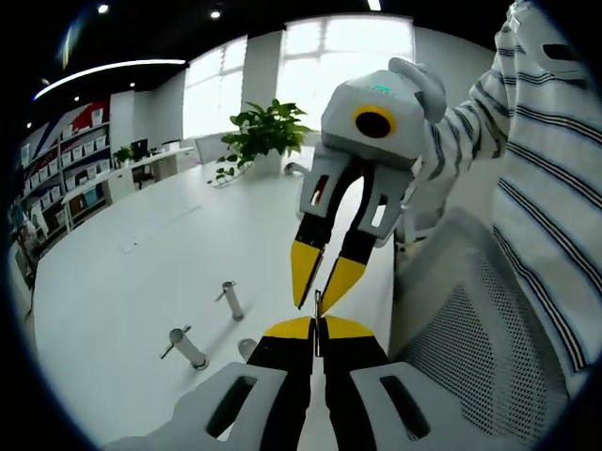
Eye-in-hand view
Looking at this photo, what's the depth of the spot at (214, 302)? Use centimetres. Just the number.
26.6
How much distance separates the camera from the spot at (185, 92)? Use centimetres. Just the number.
282.3
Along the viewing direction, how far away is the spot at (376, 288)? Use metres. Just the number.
0.314
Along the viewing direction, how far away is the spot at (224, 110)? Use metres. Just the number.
2.765
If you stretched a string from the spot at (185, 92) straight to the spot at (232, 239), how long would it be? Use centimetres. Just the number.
461.6
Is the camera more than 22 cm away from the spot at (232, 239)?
yes
